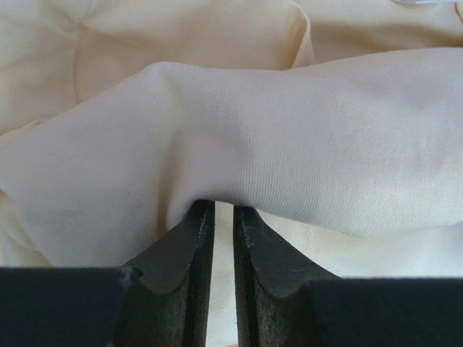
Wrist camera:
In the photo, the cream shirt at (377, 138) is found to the right of the gripper.
